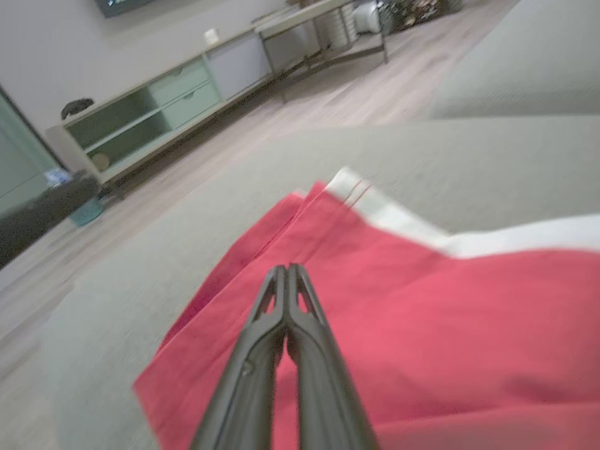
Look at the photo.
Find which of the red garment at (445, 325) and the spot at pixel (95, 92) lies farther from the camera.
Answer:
spot at pixel (95, 92)
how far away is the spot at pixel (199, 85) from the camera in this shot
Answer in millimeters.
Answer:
2115
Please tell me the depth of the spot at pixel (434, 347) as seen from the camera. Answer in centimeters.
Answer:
11.1
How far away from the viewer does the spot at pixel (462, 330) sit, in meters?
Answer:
0.113
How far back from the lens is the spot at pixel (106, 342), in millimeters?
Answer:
271
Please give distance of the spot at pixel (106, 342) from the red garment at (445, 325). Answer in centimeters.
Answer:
29.2
